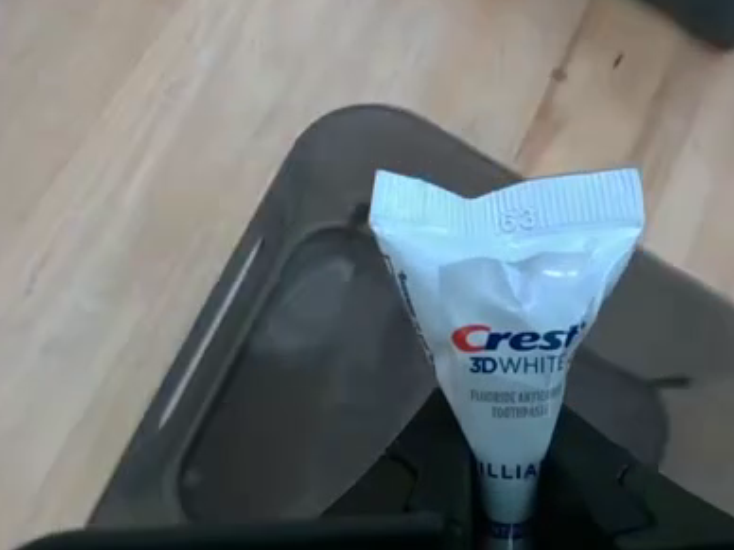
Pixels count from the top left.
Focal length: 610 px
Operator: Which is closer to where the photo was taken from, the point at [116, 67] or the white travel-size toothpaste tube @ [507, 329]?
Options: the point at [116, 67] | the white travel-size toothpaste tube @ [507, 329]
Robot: the white travel-size toothpaste tube @ [507, 329]
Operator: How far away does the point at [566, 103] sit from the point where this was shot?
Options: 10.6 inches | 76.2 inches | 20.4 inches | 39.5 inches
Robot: 10.6 inches
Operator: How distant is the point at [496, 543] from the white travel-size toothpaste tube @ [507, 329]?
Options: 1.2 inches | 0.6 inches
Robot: 1.2 inches
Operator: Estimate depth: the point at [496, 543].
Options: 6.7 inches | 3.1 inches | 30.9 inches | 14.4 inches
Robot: 3.1 inches
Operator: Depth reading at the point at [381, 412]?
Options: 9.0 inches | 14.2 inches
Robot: 9.0 inches
